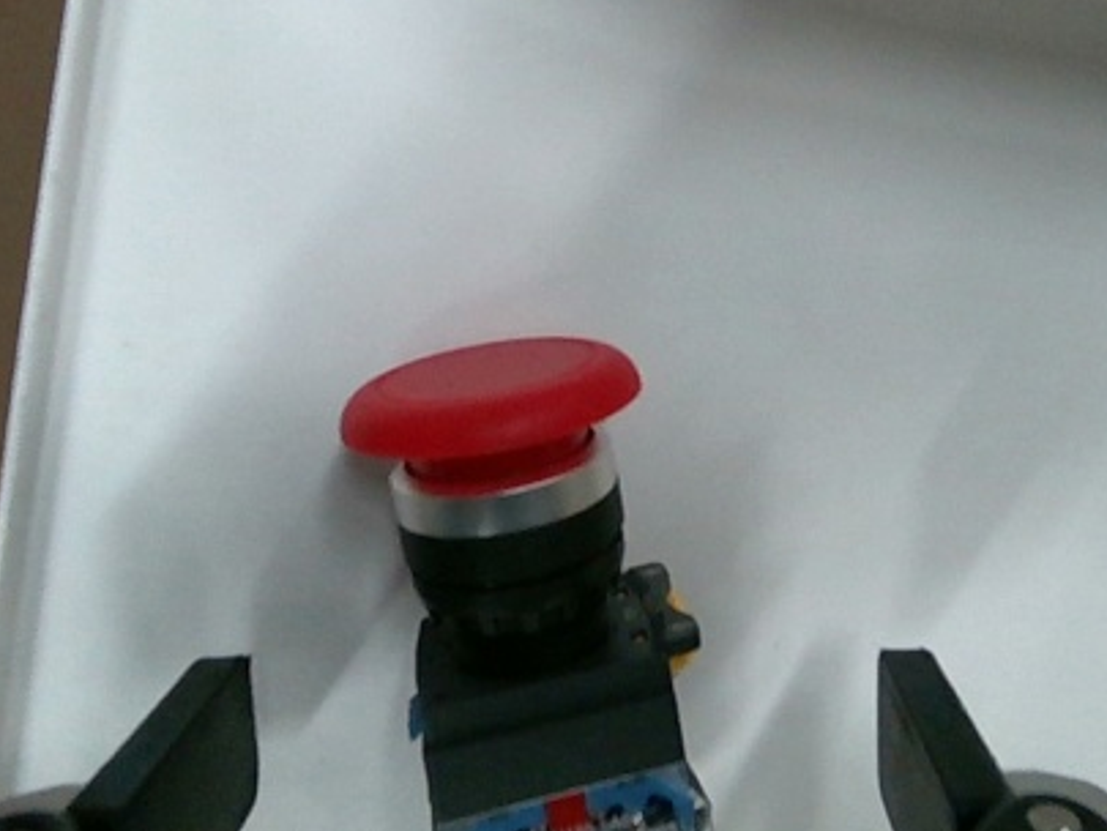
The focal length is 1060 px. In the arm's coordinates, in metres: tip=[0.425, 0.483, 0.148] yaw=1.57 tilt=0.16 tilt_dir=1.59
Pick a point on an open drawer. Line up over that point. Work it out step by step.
Open drawer: at (1067, 310)
Where the gripper would land: (565, 670)
Gap right in the picture ~ 0.084 m
Gap up in the picture ~ 0.054 m
Picture right, in the arm's axes = (cos(yaw), sin(yaw)) = (cos(1.57), sin(1.57)) = (0.001, 1.000)
Picture up, in the arm's axes = (-sin(yaw), cos(yaw)) = (-1.000, 0.001)
Move = gap right * picture right + gap up * picture up = 0.084 * (0.001, 1.000) + 0.054 * (-1.000, 0.001) = (-0.054, 0.084) m
Goal = tip + move = (0.425, 0.483) + (-0.054, 0.084) = (0.371, 0.567) m
Distance to move = sqrt((-0.054)**2 + 0.084**2) = 0.100 m
Lined up before the move (within 0.02 m)? 0.100 >= 0.02, so no
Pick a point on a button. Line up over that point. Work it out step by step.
Button: at (507, 528)
Where the gripper would land: (565, 670)
Gap right in the picture ~ -0.010 m
Gap up in the picture ~ 0.034 m
Picture right, in the arm's axes = (cos(yaw), sin(yaw)) = (cos(1.57), sin(1.57)) = (0.001, 1.000)
Picture up, in the arm's axes = (-sin(yaw), cos(yaw)) = (-1.000, 0.001)
Move = gap right * picture right + gap up * picture up = -0.010 * (0.001, 1.000) + 0.034 * (-1.000, 0.001) = (-0.034, -0.010) m
Goal = tip + move = (0.425, 0.483) + (-0.034, -0.010) = (0.391, 0.473) m
Distance to move = sqrt((-0.034)**2 + (-0.010)**2) = 0.035 m
Lined up before the move (within 0.02 m)? 0.035 >= 0.02, so no
